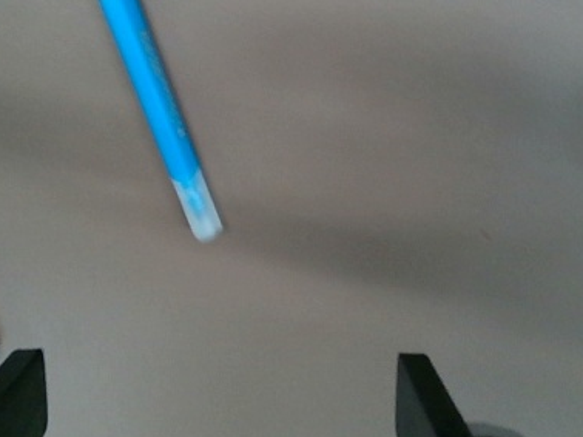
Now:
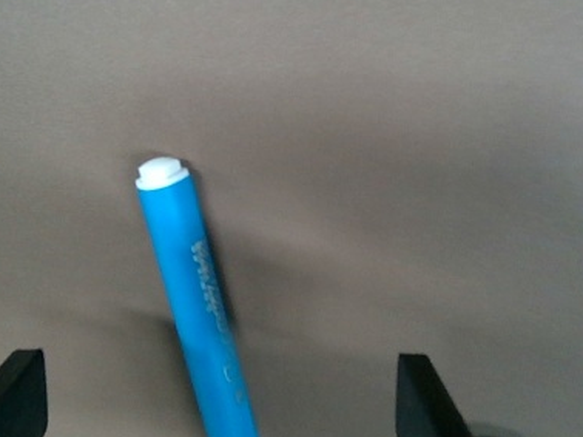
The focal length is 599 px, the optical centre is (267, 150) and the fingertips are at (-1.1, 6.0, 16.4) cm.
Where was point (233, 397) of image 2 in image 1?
[177, 134]
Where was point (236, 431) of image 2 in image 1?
[181, 157]
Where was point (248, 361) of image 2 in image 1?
[188, 115]
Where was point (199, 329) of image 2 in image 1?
[150, 85]
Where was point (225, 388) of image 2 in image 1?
[172, 129]
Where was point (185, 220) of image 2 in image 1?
[131, 16]
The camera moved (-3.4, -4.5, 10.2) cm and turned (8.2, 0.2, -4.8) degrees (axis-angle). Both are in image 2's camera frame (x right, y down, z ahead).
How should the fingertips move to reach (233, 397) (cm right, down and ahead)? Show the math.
Same point in image 1: (177, 134)
Lens distortion: small
Corrected for the turn = (177, 134) rotated by (-8.2, -0.2, 4.8) degrees = (172, 212)
Parallax in y = 212 - 397 = -185 px
Pixels from centre = 212 - 150 = 62 px
Depth = (focal length · move down - pixels from centre · move ahead) / parallax = (599 · (-4.5) - 62 · 10.2) / (-185) = (-2695.5 - 632.4) / (-185) = -3327.9 / (-185) = 18.0 cm
Right of the camera = (x - centre x) · depth / focal length = (233 - 267) · 18.0 / 599 = -1.0 cm
Down from the camera = (y - centre y) · depth / focal length = (397 - 150) · 18.0 / 599 = 7.4 cm
From the fingertips = (right, down, depth) - fingertips = (-1.0, 7.4, 18.0) - (-1.1, 6.0, 16.4) = (0.1, 1.4, 1.6) cm
Between the fingers? maybe
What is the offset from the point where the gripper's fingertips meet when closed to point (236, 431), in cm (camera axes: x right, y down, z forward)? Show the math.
Same point in image 1: (181, 157)
Lens distortion: small
Corrected for the turn = (181, 157) rotated by (-8.2, -0.2, 4.8) degrees = (174, 236)
Parallax in y = 236 - 431 = -195 px
Pixels from centre = 236 - 150 = 86 px
Depth = (focal length · move down - pixels from centre · move ahead) / parallax = (599 · (-4.5) - 86 · 10.2) / (-195) = (-2695.5 - 877.2) / (-195) = -3572.7 / (-195) = 18.3 cm
Right of the camera = (x - centre x) · depth / focal length = (236 - 267) · 18.3 / 599 = -0.9 cm
Down from the camera = (y - centre y) · depth / focal length = (431 - 150) · 18.3 / 599 = 8.6 cm
From the fingertips = (right, down, depth) - fingertips = (-0.9, 8.6, 18.3) - (-1.1, 6.0, 16.4) = (0.2, 2.6, 1.9) cm
Between the fingers? no
